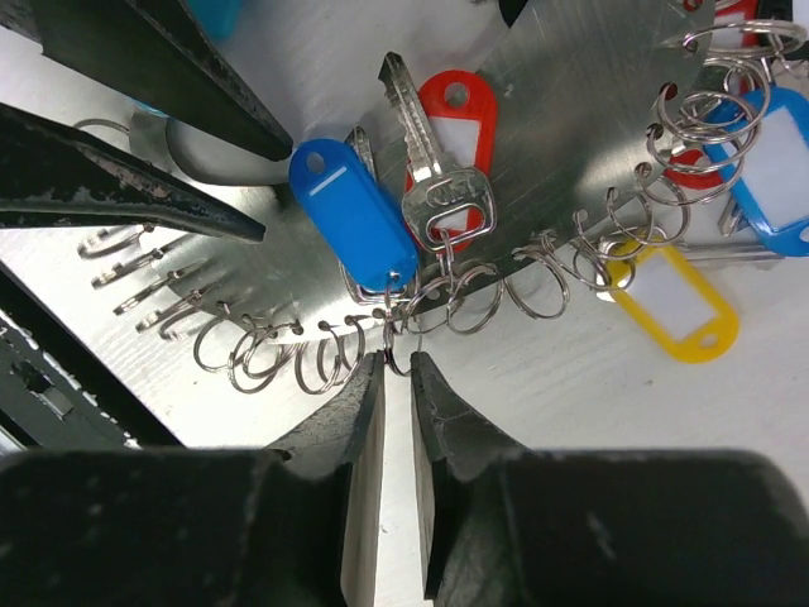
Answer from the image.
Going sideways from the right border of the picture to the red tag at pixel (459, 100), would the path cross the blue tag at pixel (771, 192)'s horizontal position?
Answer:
Yes
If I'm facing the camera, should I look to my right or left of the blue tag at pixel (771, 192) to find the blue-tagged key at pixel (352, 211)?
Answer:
Right
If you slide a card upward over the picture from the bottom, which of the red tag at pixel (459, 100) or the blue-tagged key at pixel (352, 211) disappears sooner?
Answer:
The blue-tagged key
